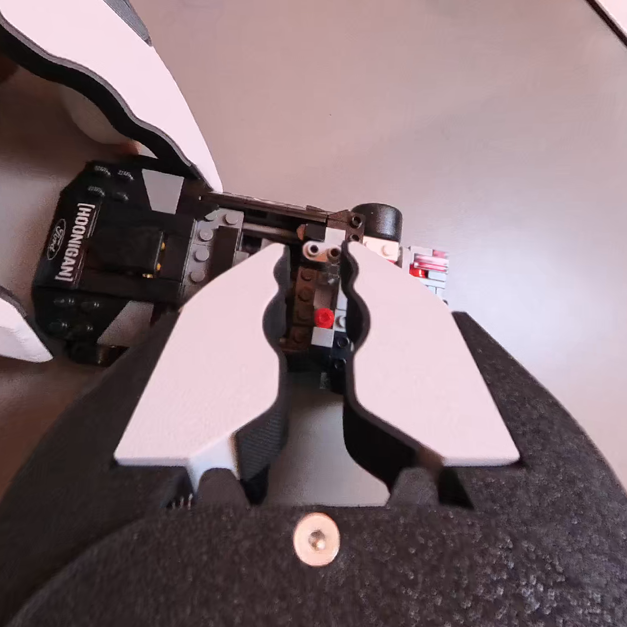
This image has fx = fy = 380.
### is the camera less than 50 mm away from pixel (91, 398)
A) No
B) Yes
A

### is the camera less than 330 mm away from pixel (51, 173)
A) Yes
B) No
A

### is the camera less than 100 mm away from pixel (210, 227)
A) Yes
B) No
B

